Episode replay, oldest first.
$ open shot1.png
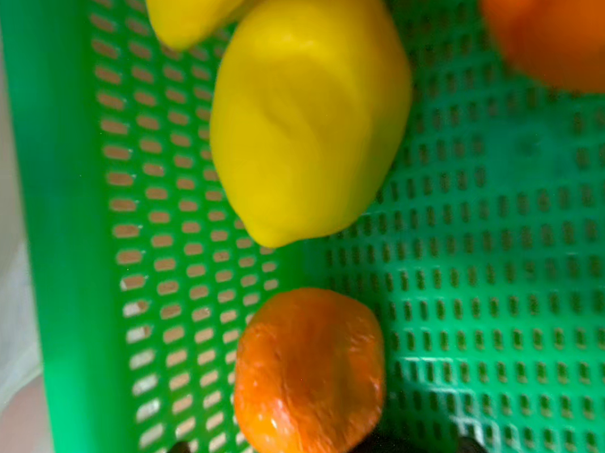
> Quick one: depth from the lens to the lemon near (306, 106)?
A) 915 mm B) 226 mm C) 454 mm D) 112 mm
D
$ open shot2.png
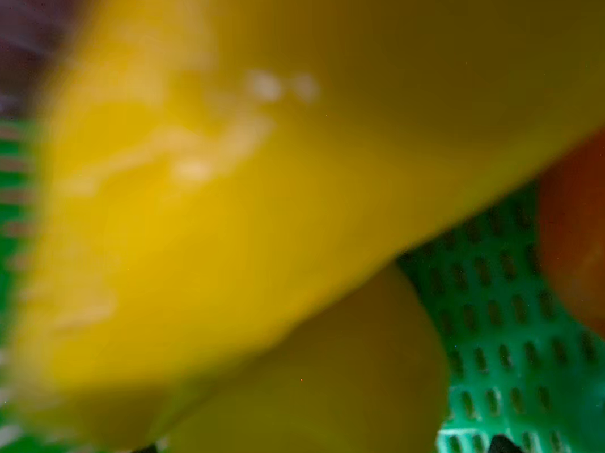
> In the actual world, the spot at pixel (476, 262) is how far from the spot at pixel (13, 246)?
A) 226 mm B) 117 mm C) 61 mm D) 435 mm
B
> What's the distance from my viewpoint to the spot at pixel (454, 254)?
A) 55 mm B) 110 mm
B
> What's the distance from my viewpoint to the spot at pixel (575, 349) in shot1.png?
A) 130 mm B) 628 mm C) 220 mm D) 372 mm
A
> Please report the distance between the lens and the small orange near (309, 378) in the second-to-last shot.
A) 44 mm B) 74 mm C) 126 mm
C
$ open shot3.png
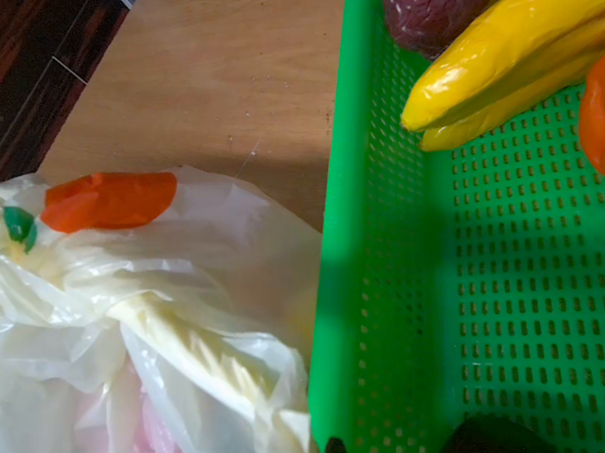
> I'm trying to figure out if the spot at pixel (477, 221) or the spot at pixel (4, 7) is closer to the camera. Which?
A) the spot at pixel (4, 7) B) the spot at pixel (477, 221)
B
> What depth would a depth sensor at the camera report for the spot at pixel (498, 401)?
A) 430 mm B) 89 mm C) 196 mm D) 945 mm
C
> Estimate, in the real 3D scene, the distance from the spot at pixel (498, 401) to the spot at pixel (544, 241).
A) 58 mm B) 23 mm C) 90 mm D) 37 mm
C
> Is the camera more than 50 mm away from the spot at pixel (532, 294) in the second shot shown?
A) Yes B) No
A
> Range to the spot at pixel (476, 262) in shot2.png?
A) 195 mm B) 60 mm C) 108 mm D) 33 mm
C
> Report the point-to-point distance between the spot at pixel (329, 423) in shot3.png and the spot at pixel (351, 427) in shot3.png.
15 mm
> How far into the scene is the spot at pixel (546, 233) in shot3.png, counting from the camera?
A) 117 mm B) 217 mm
B
